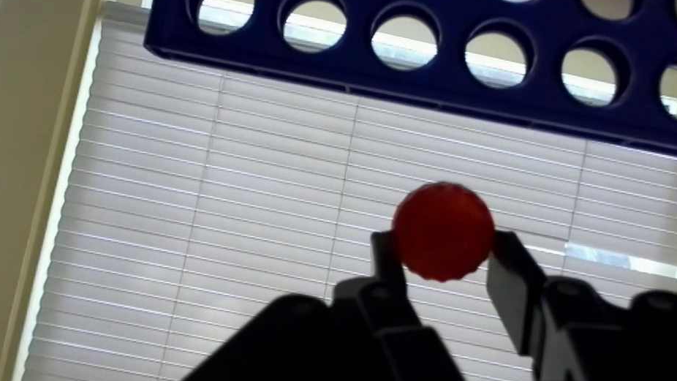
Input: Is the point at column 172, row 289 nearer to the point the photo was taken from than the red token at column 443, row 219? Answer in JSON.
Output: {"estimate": false}
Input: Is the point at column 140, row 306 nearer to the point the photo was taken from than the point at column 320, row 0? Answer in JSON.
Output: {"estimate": false}
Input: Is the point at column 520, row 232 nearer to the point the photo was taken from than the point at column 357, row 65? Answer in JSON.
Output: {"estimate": false}
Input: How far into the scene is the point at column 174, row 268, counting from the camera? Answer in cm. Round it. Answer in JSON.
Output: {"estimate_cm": 74}
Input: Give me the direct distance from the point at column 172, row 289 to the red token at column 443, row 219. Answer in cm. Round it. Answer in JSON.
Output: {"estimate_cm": 64}
